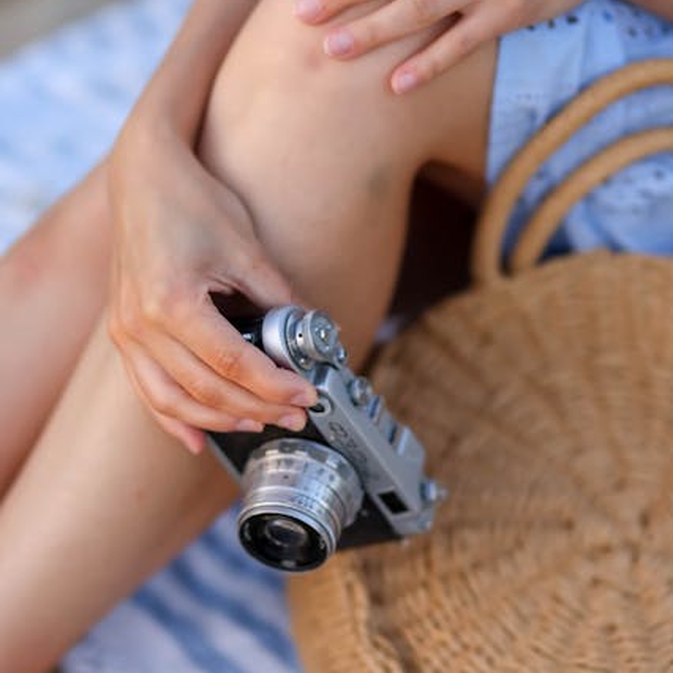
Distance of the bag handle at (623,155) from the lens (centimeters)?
around 111.0 cm
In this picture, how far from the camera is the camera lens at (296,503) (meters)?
around 0.966 m
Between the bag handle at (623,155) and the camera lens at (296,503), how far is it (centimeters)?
around 26.4 cm
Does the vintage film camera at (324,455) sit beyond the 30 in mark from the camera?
yes
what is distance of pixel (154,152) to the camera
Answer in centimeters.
around 102.1 cm
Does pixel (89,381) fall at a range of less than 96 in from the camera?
yes
